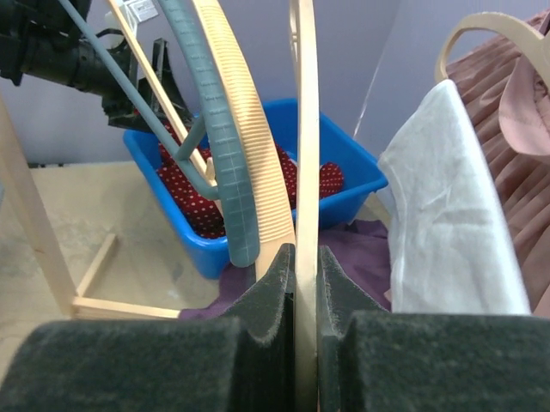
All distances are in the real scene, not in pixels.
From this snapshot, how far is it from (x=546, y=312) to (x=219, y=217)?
45.1 centimetres

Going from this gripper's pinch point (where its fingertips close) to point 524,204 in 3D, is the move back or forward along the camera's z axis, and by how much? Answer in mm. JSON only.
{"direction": "forward", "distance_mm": 132}

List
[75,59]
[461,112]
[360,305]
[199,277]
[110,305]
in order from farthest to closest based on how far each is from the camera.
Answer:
1. [199,277]
2. [110,305]
3. [75,59]
4. [461,112]
5. [360,305]

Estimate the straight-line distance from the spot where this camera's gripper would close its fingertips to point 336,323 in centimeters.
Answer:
7.8

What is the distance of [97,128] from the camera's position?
775mm

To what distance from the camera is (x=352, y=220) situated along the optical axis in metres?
0.701

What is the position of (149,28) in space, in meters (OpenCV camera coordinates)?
(-0.215, -0.308, 0.671)

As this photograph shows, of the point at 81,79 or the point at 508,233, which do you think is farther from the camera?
the point at 81,79

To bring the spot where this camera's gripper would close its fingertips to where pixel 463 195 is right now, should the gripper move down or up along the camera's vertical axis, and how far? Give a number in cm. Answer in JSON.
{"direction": "up", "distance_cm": 2.7}

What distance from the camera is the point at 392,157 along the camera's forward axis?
18.56 inches

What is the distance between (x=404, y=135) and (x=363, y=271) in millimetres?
250

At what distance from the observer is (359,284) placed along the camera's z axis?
576 millimetres

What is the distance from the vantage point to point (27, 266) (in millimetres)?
584

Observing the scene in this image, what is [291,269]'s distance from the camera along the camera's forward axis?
0.112 meters

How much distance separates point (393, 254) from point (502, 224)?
21.0 cm

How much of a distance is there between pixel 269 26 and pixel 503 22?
0.502 meters

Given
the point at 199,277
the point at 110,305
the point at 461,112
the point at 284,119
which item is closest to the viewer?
the point at 461,112

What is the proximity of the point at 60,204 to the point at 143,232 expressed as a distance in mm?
154

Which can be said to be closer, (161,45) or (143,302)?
(161,45)

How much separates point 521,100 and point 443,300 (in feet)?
0.587

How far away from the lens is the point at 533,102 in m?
0.293

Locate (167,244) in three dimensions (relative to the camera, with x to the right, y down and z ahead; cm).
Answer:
(-18.0, 6.5, 64.8)

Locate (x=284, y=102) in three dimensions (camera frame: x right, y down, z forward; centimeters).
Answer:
(2.1, -22.1, 80.4)

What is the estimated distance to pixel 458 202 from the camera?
1.010ft

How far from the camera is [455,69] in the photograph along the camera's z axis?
40.5 cm

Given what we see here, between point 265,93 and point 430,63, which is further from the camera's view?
point 265,93

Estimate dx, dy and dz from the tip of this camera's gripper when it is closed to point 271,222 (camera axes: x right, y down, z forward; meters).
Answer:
(-0.013, -0.011, 0.008)
